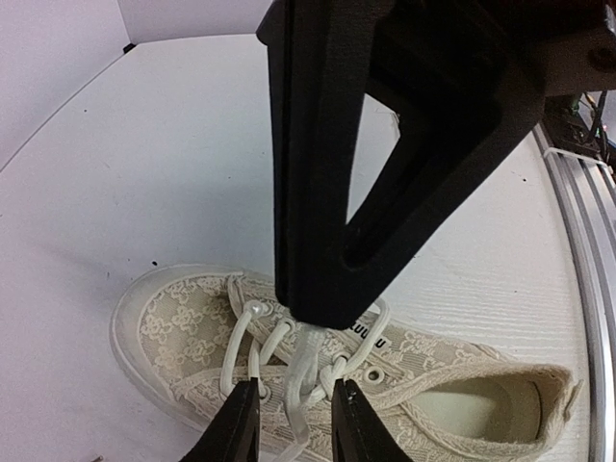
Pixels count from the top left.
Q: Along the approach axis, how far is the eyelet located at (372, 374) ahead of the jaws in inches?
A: 1.0 inches
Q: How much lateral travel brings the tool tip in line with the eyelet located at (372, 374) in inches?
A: 1.2 inches right
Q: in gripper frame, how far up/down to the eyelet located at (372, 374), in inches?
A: 1.0 inches down
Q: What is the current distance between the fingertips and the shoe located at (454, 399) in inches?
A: 3.4 inches
